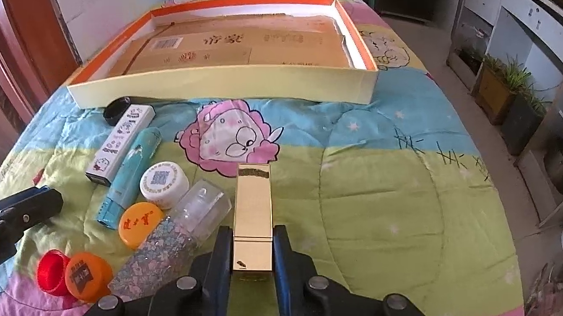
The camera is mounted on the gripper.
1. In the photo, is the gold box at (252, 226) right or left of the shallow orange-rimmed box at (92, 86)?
Right.
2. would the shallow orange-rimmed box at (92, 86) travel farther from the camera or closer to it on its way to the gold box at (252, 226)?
Closer.
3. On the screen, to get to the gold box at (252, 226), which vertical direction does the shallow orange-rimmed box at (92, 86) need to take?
Down.
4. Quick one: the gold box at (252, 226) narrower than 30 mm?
Yes.
